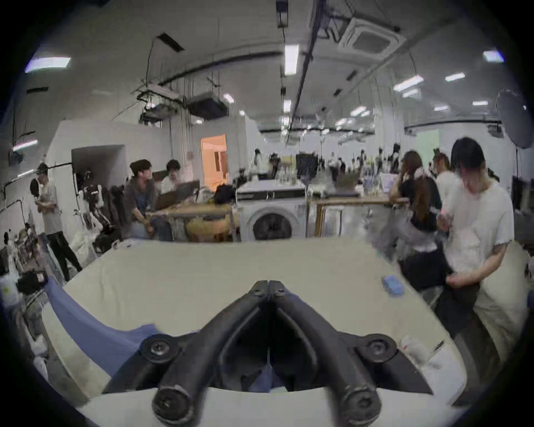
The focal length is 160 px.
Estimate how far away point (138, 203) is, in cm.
147.8
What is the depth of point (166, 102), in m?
3.972
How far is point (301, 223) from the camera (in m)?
1.337
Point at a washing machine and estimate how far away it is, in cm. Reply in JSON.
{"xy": [273, 208], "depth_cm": 130.6}
